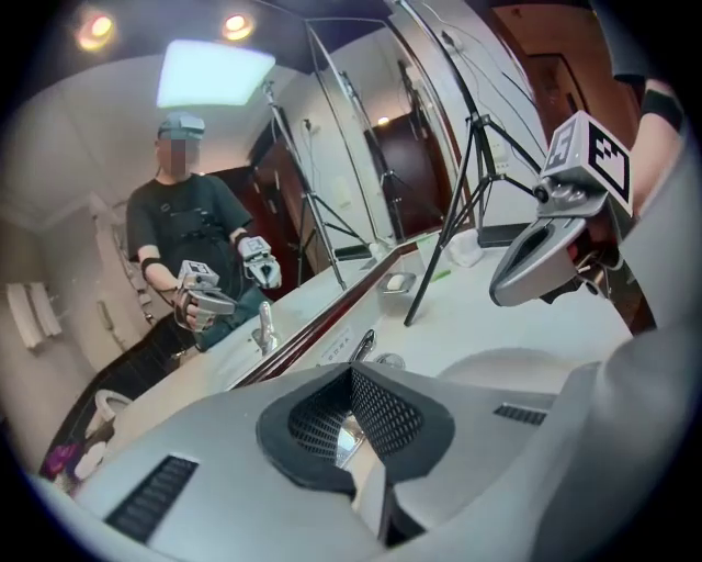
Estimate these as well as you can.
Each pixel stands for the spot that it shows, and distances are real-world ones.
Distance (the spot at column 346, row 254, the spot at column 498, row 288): 96.0 centimeters
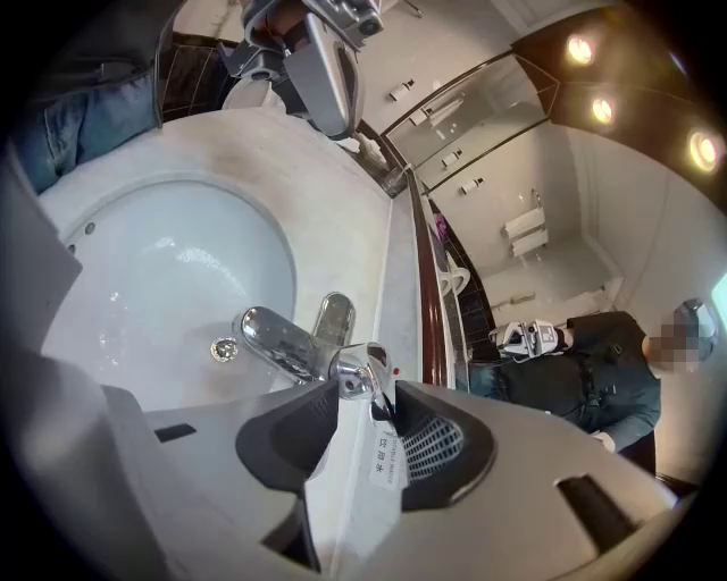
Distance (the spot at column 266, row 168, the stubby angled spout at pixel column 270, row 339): 36.0 centimeters
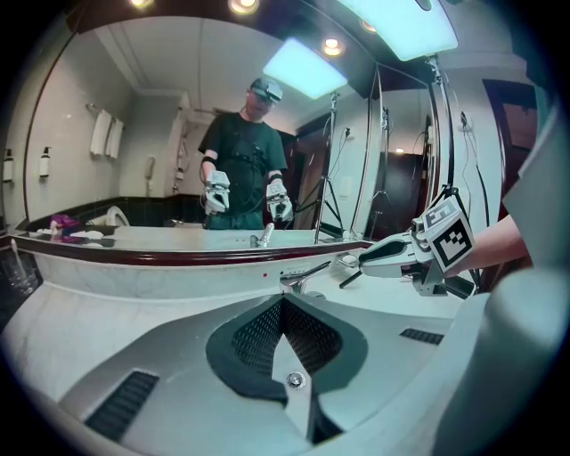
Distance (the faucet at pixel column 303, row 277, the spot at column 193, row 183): 216.5 centimeters
